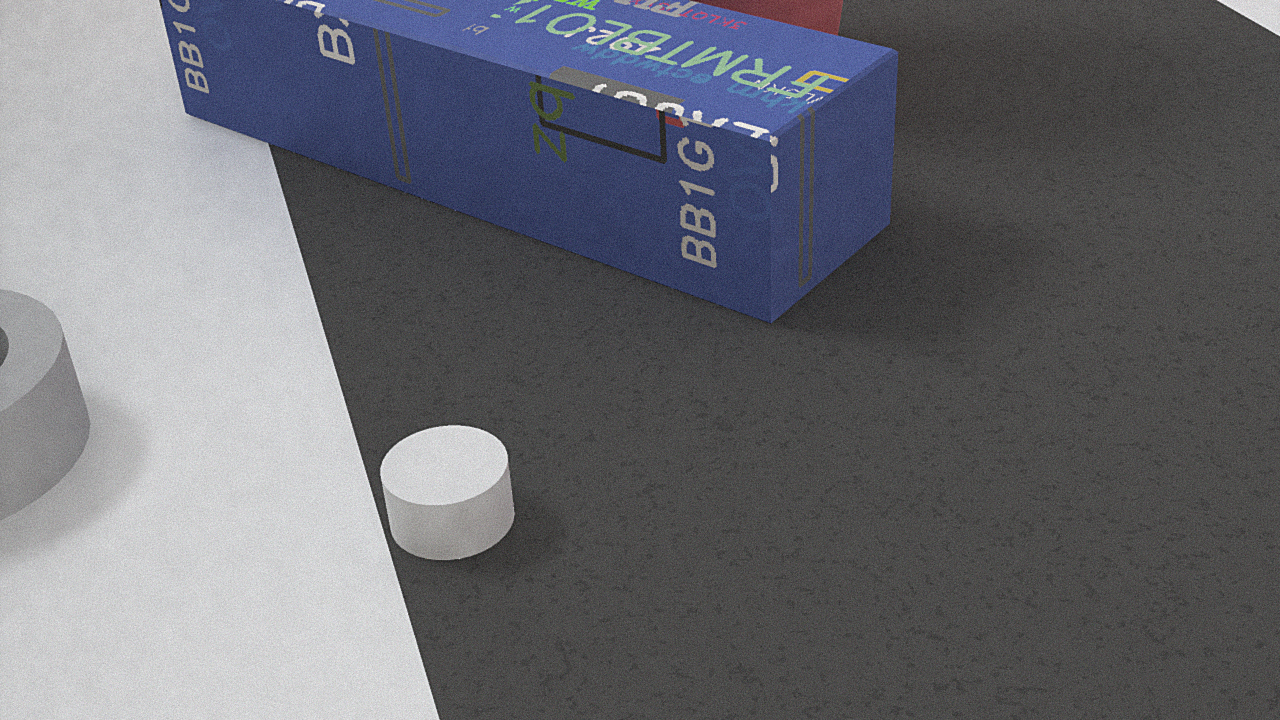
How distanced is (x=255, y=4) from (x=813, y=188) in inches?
5.38

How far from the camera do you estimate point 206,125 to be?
1.237 ft

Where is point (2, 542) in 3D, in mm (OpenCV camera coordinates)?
(-103, 30, 252)

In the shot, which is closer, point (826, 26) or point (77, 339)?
point (77, 339)

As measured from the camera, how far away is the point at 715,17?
31.5 centimetres

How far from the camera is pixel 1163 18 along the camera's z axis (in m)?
0.401

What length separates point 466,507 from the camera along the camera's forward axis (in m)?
0.238

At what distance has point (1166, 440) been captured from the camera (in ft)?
0.850

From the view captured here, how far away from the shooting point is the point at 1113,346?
282 mm

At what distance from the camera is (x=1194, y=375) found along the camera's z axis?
27.4 cm

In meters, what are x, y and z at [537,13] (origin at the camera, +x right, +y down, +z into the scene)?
(-0.021, -0.072, 0.321)

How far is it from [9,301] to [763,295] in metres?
0.136

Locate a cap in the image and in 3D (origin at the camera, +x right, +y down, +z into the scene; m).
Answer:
[448,492], at (-0.029, 0.020, 0.239)

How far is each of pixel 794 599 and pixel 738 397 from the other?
52mm

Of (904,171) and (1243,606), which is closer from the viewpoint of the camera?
(1243,606)

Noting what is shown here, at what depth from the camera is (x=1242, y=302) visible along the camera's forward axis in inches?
11.48

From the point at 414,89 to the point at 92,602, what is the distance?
131 millimetres

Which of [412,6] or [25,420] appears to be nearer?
[25,420]
